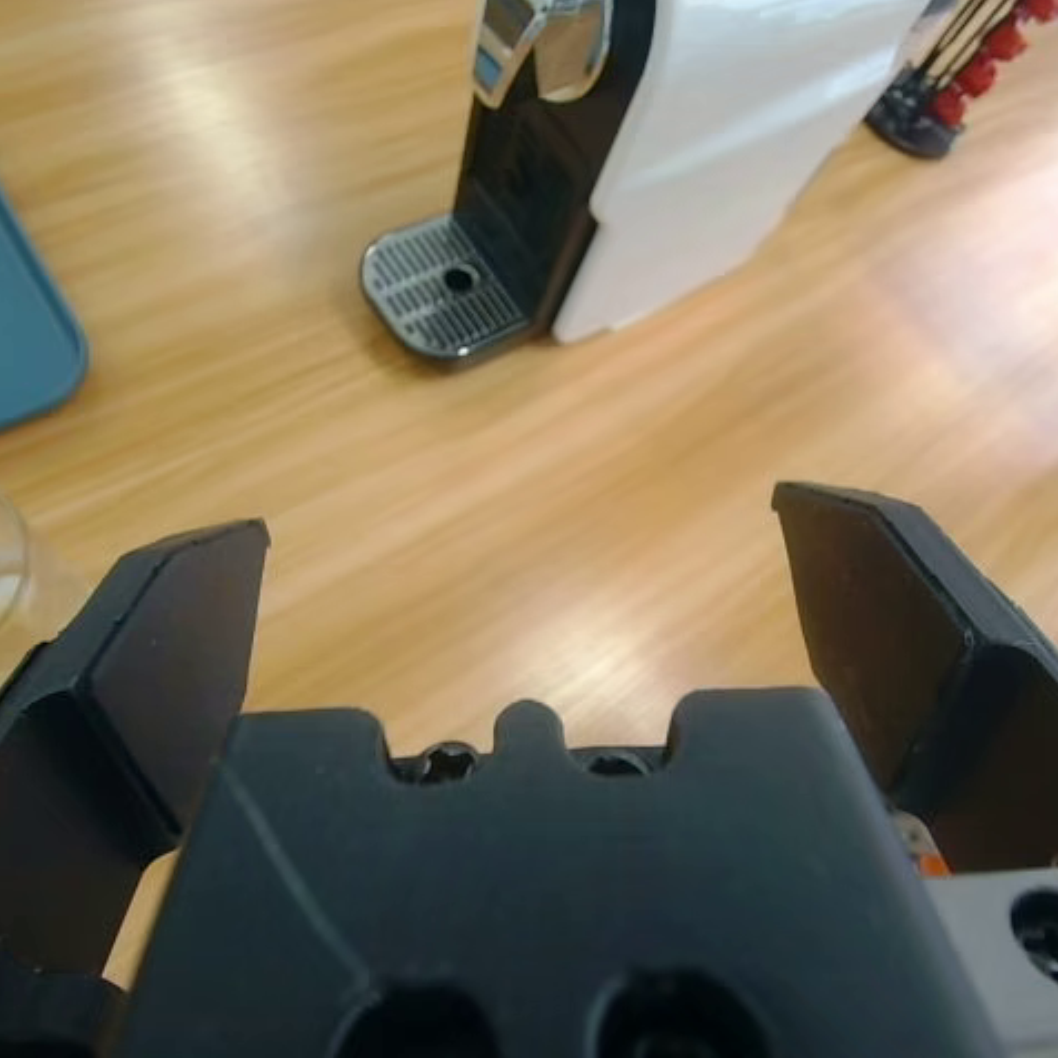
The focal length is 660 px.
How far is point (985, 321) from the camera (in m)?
0.518
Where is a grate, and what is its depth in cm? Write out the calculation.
Position in the image: (430, 285)
Endpoints: (391, 232), (479, 350)
Size in pixels = sqrt((479 - 391)^2 + (350 - 232)^2) = 147 px
Actual size: about 8.2 cm
Distance from the camera = focal length * actual size / size in pixels = 660 * 8.2 / 147 = 36.8 cm
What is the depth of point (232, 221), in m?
0.372
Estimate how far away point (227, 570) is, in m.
0.108
